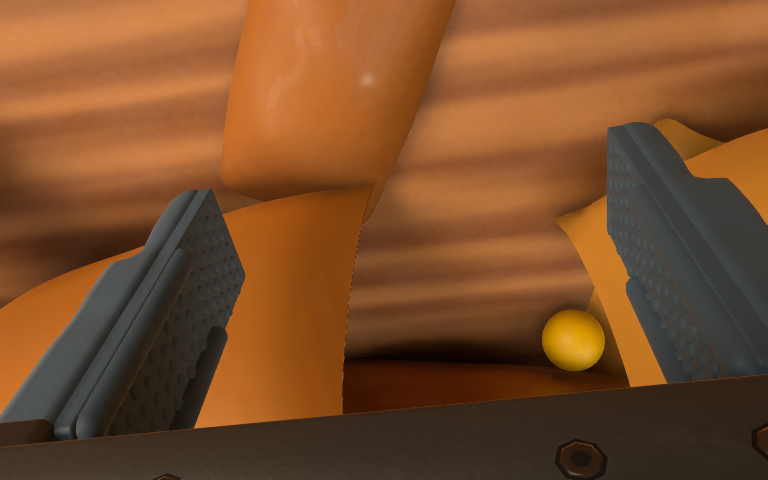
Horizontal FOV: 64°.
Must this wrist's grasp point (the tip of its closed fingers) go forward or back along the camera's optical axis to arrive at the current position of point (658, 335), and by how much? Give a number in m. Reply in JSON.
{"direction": "back", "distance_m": 0.039}

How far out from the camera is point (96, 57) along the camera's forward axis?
371 millimetres

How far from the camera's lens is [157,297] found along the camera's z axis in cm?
11.6

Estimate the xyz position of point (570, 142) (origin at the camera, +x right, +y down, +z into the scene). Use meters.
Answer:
(0.120, -0.063, 0.393)

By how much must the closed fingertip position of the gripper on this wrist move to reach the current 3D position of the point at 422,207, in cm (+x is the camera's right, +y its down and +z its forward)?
(2.0, -1.5, 27.2)

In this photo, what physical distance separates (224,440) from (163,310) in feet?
0.174

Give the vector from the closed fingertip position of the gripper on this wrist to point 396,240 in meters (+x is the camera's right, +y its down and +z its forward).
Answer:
(0.002, 0.008, 0.289)

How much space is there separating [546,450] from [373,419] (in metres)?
0.019

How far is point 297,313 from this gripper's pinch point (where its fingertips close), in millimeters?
149

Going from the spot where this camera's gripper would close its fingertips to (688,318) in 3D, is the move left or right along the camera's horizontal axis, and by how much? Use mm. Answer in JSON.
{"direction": "right", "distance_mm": 44}

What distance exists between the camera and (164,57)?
37.0 cm

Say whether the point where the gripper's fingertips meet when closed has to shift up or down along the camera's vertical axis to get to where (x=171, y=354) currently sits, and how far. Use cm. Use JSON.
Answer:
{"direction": "down", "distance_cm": 3.1}

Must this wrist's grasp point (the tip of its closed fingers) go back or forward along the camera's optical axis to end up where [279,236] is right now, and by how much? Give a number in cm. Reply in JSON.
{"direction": "forward", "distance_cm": 17.7}

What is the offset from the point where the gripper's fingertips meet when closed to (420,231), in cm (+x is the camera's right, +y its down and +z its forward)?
(2.0, 0.2, 28.4)

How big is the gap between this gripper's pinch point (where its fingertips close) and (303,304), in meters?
0.153

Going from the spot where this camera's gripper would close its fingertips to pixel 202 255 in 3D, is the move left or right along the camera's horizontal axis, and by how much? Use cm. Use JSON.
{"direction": "left", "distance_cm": 4.8}

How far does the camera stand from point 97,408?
0.094 m

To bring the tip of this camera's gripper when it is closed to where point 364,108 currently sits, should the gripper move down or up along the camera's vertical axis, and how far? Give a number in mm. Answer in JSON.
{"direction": "up", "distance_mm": 68}

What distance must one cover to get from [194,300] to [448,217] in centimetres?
31.0

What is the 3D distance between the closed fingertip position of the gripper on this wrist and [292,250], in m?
0.178
